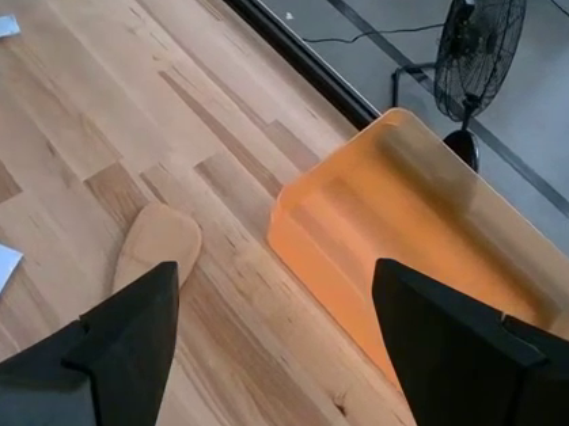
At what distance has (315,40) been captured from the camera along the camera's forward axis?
185.4cm

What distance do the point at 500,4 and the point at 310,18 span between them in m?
0.809

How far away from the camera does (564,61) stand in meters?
2.311

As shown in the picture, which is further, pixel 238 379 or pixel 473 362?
pixel 238 379

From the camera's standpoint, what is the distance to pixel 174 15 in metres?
0.496

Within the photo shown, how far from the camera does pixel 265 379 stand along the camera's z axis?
0.351 metres

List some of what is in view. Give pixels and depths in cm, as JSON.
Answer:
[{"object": "wooden spoon", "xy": [155, 244], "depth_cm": 37.0}]

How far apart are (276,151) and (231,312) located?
0.174 meters

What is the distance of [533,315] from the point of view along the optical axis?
1.483ft

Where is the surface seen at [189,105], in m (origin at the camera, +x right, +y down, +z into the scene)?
(-0.099, -0.112, 0.446)

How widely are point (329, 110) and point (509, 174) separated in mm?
1565

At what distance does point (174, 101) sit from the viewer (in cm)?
44.3

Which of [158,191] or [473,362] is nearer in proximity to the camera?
[473,362]

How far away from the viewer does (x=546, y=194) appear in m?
1.832

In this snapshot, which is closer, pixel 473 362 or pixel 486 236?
pixel 473 362

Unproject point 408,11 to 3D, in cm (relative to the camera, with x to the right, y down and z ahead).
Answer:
(58.9, -97.1, 214.3)

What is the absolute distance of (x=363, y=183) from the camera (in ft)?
1.521

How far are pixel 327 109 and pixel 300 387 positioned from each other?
0.296 metres
